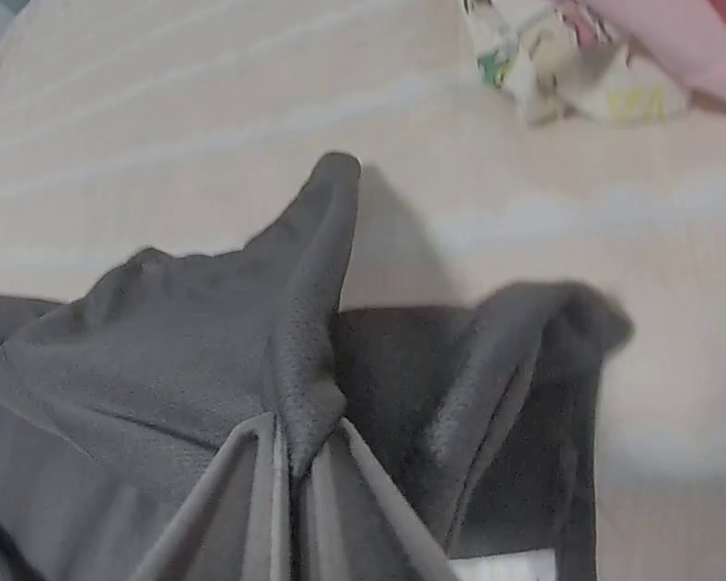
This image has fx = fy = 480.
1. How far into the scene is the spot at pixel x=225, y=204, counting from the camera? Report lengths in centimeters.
Depth: 23.7 cm.
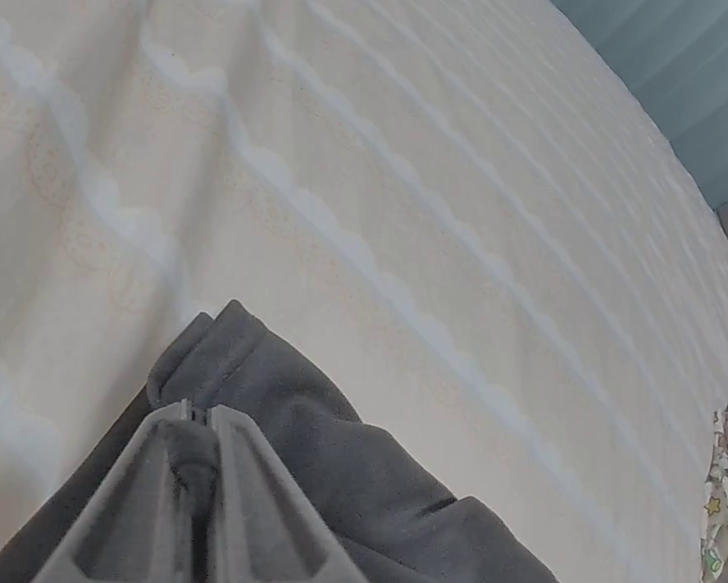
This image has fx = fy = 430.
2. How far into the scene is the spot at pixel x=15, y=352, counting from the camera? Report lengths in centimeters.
Depth: 10.1 cm.
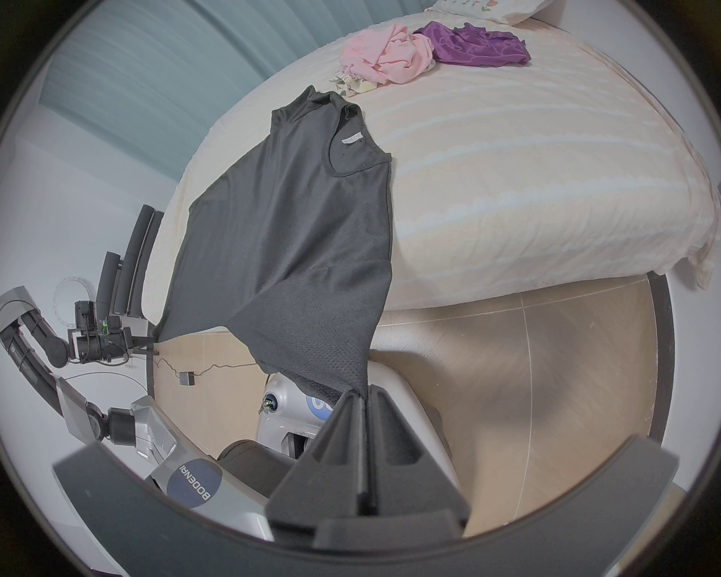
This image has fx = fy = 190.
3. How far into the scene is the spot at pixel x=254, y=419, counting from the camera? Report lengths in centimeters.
Depth: 73.8 cm.
